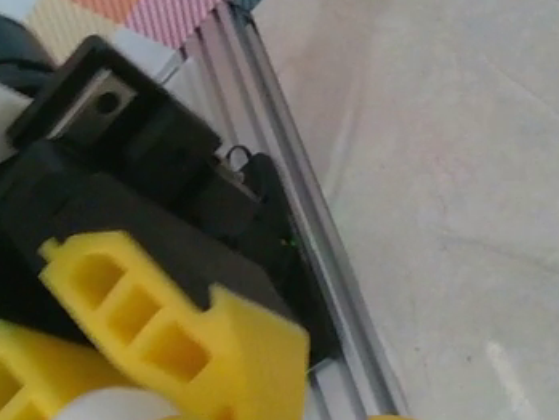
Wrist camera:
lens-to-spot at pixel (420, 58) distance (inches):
18
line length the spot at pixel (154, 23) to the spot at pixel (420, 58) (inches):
13
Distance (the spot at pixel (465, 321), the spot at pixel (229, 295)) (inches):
12
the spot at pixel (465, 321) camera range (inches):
15
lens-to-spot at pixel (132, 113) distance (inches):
6
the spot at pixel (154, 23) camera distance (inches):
26
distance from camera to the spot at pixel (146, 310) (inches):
5
